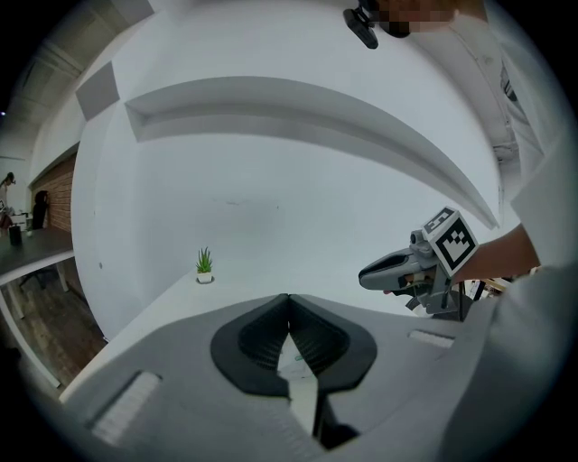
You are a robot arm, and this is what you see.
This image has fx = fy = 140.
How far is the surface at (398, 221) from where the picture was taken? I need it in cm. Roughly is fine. approx. 63 centimeters
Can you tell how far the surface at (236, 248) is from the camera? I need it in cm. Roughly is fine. approx. 54 centimeters
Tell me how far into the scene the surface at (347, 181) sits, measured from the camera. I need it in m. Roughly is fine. approx. 0.56 meters
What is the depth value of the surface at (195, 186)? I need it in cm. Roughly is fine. approx. 49 centimeters
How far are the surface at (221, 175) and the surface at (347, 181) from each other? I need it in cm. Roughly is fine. approx. 54 centimeters
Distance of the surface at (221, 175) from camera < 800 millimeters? yes
